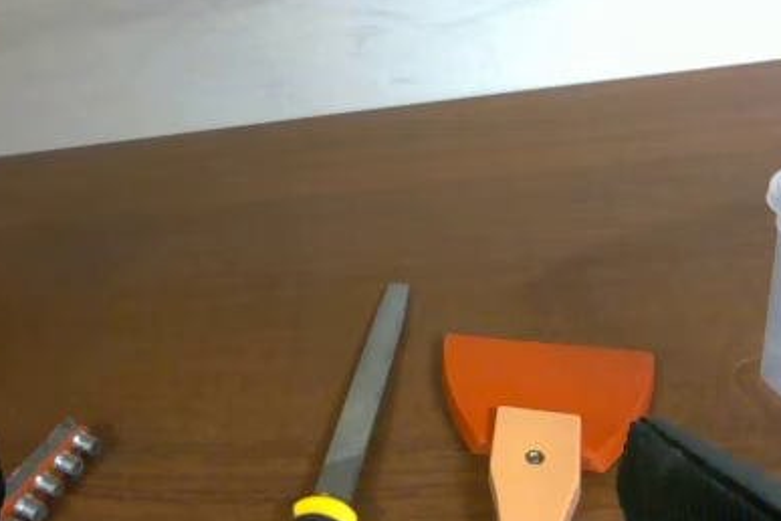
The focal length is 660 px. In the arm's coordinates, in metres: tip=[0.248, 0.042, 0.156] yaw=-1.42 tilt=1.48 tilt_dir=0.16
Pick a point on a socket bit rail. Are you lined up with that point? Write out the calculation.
Socket bit rail: pixel (41, 477)
Where the gripper would land if it went straight down: below the picture
Offset right in the picture ≈ -0.156 m
Offset up in the picture ≈ 0.131 m
Picture right, in the arm's axes = (cos(yaw), sin(yaw)) = (cos(-1.42), sin(-1.42)) = (0.150, -0.989)
Picture up, in the arm's axes = (-sin(yaw), cos(yaw)) = (0.989, 0.150)
Move = offset right * picture right + offset up * picture up = -0.156 * (0.150, -0.989) + 0.131 * (0.989, 0.150) = (0.106, 0.174) m
New position = tip + move = (0.248, 0.042) + (0.106, 0.174) = (0.354, 0.216) m
Distance to move = sqrt(0.106^2 + 0.174^2) = 0.204 m
Lined up (within 0.02 m)? 0.204 >= 0.02, so no
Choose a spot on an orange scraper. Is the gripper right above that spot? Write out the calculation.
Orange scraper: pixel (541, 421)
Where the gripper would land if it went straight down: below the picture
Offset right in the picture ≈ 0.070 m
Offset up in the picture ≈ 0.128 m
Picture right, in the arm's axes = (cos(yaw), sin(yaw)) = (cos(-1.42), sin(-1.42)) = (0.150, -0.989)
Picture up, in the arm's axes = (-sin(yaw), cos(yaw)) = (0.989, 0.150)
Move = offset right * picture right + offset up * picture up = 0.070 * (0.150, -0.989) + 0.128 * (0.989, 0.150) = (0.137, -0.050) m
New position = tip + move = (0.248, 0.042) + (0.137, -0.050) = (0.385, -0.008) m
Distance to move = sqrt(0.137^2 + (-0.050)^2) = 0.146 m
Lined up (within 0.02 m)? 0.146 >= 0.02, so no
